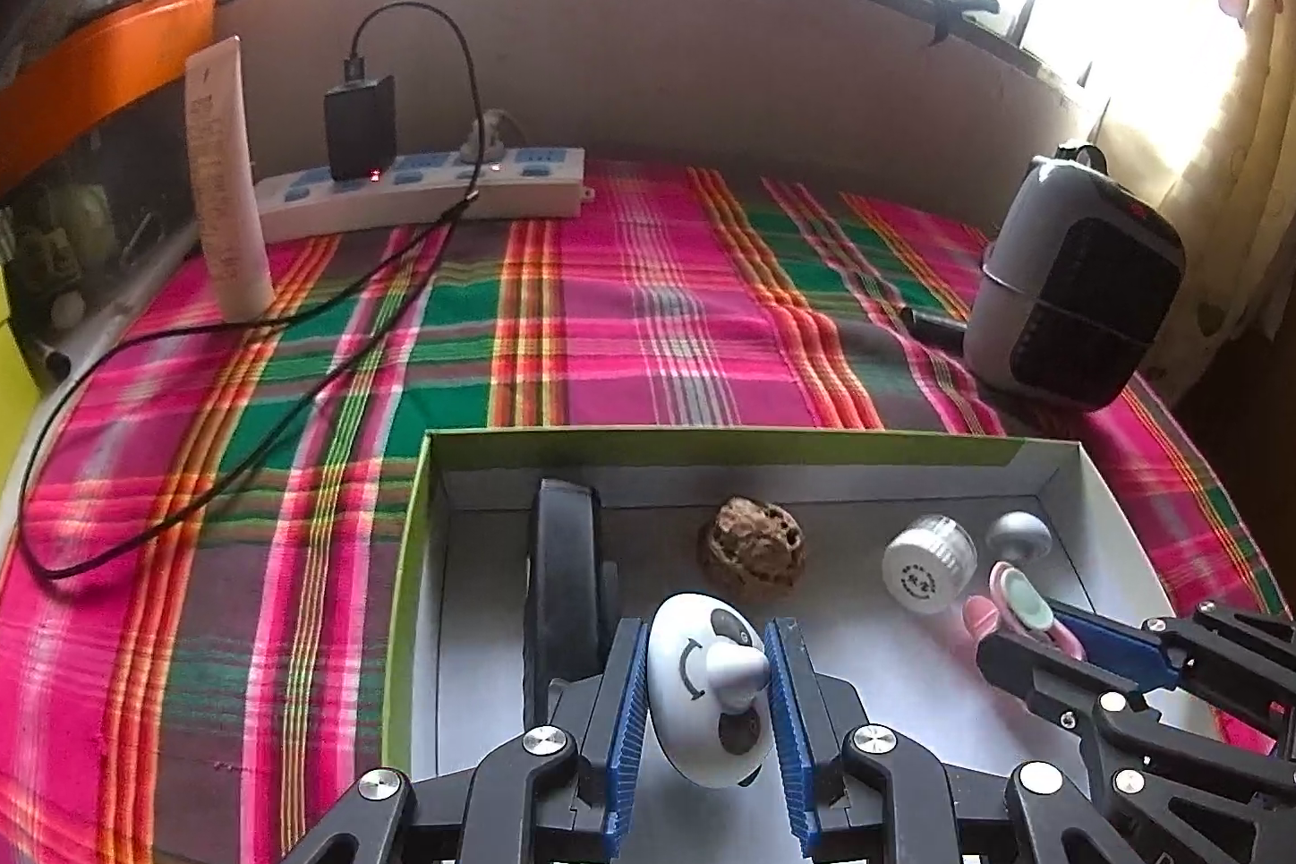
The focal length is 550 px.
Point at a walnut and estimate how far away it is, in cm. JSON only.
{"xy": [752, 549], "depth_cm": 14.3}
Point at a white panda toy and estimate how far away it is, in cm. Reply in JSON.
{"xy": [707, 697], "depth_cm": 10.5}
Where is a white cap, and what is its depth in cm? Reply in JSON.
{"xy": [926, 571], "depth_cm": 15.5}
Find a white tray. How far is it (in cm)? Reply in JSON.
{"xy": [412, 567], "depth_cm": 11.5}
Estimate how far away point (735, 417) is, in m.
0.21
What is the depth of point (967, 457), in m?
0.18
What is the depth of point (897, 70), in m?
0.39
